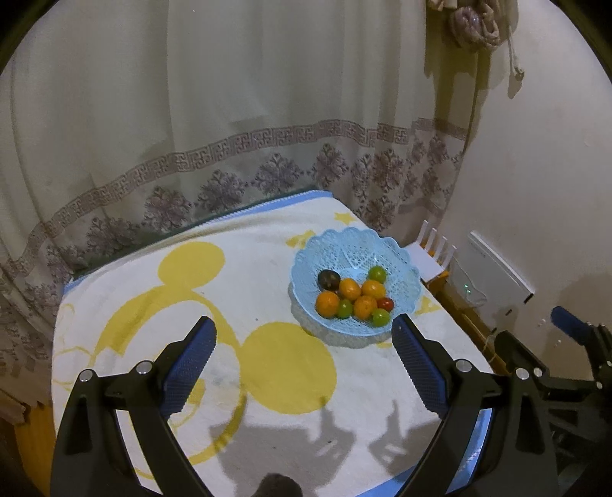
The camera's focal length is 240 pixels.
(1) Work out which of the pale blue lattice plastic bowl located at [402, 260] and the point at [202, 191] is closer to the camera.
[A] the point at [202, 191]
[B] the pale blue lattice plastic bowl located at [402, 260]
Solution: [B]
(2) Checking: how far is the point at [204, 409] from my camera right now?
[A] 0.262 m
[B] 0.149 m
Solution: [A]
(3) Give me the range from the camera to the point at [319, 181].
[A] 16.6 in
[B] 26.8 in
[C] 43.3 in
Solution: [B]
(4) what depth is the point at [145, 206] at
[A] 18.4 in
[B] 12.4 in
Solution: [A]
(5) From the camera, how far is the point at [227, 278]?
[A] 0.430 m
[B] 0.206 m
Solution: [A]
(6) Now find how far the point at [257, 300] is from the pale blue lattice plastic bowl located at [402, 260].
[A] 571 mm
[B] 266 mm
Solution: [B]
